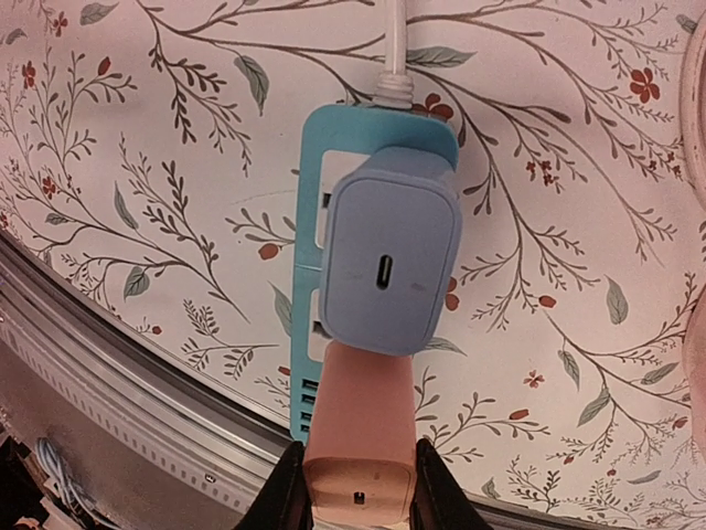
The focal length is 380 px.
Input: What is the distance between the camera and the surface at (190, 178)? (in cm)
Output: 16.2 centimeters
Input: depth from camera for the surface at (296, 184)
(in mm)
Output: 152 millimeters
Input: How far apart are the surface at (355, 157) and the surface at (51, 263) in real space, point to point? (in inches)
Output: 9.7 inches
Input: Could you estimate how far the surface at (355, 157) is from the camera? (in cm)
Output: 11.2 centimeters
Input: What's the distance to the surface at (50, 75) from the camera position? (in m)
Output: 0.154 meters
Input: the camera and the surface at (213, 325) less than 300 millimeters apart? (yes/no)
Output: Yes
